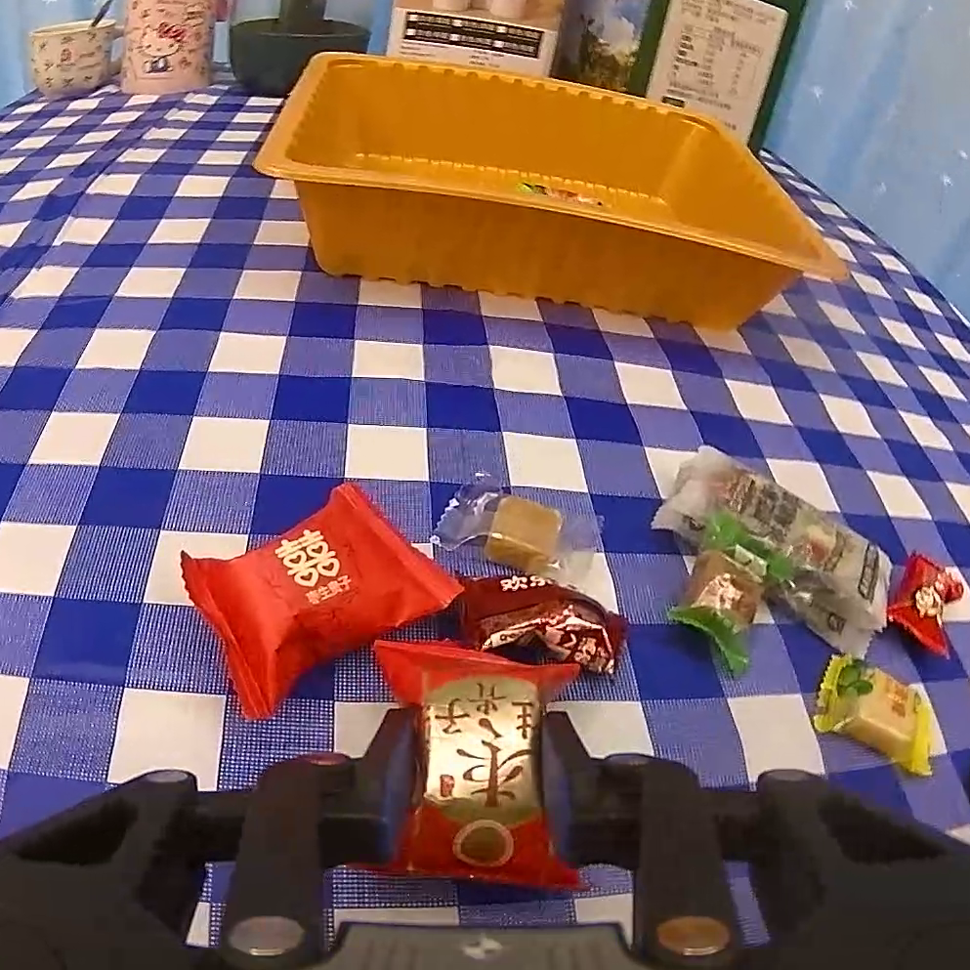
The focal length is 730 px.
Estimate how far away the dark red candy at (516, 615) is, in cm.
20.1
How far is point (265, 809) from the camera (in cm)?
8.3
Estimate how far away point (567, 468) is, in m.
0.26
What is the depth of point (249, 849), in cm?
7.4
